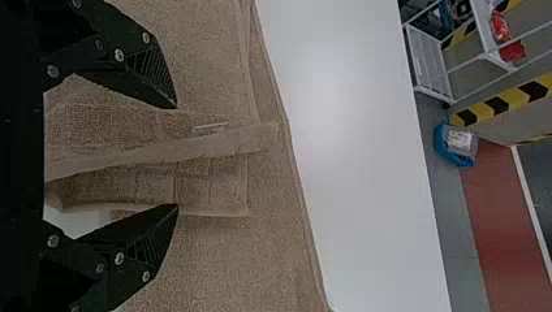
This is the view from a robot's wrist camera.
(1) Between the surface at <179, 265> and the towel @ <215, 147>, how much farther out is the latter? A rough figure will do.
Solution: Roughly 34 millimetres
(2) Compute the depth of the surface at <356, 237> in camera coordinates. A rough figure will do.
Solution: Roughly 313 millimetres
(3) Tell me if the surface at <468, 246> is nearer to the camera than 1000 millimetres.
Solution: No
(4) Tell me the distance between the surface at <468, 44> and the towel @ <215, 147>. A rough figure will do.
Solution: Roughly 2425 millimetres
